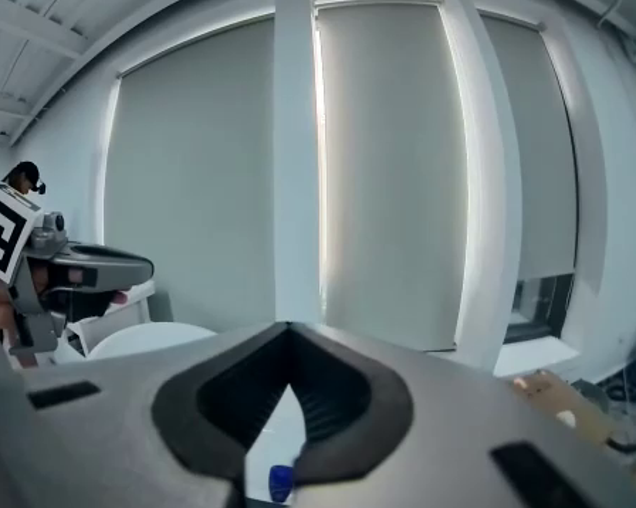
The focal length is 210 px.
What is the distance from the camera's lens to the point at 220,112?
948 millimetres

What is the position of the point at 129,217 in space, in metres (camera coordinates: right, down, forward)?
(-1.295, -0.209, 1.151)

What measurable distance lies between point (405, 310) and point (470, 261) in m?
0.40

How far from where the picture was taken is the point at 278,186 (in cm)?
86.8

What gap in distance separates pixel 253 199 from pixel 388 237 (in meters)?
0.69

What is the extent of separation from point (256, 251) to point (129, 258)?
907 mm

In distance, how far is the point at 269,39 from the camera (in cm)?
82.6

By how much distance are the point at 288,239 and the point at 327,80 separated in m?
0.83

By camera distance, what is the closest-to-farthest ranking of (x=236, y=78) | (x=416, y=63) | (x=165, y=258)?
(x=416, y=63) < (x=236, y=78) < (x=165, y=258)

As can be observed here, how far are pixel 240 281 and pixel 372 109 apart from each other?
111.5 cm

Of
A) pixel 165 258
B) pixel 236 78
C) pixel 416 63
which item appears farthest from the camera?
pixel 165 258

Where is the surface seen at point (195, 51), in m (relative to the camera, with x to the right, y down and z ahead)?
(-0.779, -1.284, 0.874)

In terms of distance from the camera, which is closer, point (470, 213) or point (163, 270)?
point (470, 213)

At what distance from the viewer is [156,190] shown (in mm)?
1084

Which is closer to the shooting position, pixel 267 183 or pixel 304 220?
pixel 304 220

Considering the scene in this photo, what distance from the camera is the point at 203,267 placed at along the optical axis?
1135 millimetres

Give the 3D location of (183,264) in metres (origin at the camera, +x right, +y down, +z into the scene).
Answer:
(-0.797, 0.084, 1.150)

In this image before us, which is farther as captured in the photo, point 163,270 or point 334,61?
point 163,270

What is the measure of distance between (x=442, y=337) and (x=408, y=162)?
0.91m

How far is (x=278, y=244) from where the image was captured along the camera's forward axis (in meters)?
0.92

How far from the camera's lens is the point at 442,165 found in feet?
2.94

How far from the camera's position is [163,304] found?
4.037ft

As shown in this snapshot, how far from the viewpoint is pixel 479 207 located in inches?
34.51
